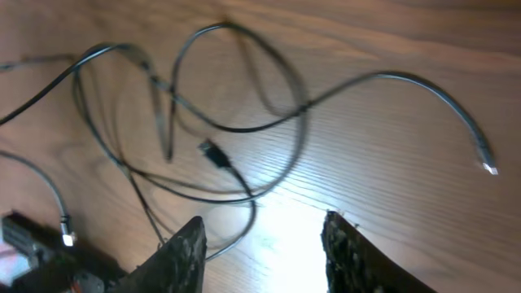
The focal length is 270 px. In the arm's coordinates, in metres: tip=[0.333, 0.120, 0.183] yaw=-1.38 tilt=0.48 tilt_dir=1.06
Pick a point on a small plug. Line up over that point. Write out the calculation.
Small plug: pixel (212, 151)
Where the gripper would land: (328, 157)
Offset right in the picture: about -0.138 m
Offset up in the picture: about -0.003 m
Picture right, in the arm's axes = (cos(yaw), sin(yaw)) = (cos(-1.38), sin(-1.38)) = (0.190, -0.982)
Picture up, in the arm's axes = (-sin(yaw), cos(yaw)) = (0.982, 0.190)
Move = offset right * picture right + offset up * picture up = -0.138 * (0.190, -0.982) + (-0.003) * (0.982, 0.190) = (-0.029, 0.135) m
New position = tip + move = (0.333, 0.120) + (-0.029, 0.135) = (0.304, 0.255) m
Distance to move = sqrt((-0.029)^2 + 0.135^2) = 0.138 m
Lined up to begin with (within 0.02 m)? 0.138 >= 0.02, so no
